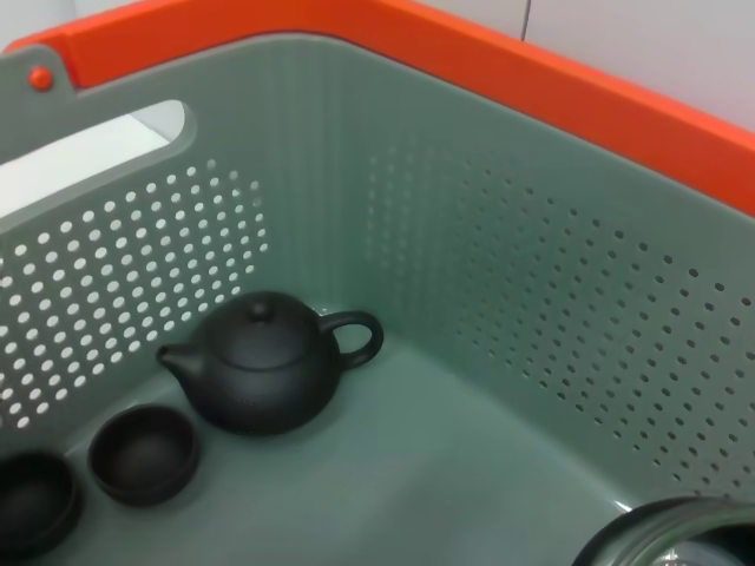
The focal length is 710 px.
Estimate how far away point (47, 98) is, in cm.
27.1
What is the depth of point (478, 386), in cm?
38.7
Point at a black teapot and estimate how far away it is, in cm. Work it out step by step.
Pixel: (257, 370)
Edges: (196, 410), (339, 313)
Span in pixels = √((339 − 196)² + (410 − 313)²) = 173 px
Real span ≈ 8.8 cm
Depth = focal length × real span ÷ span in pixels = 710 × 8.8 ÷ 173 = 36.1 cm
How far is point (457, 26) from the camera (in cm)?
28.1
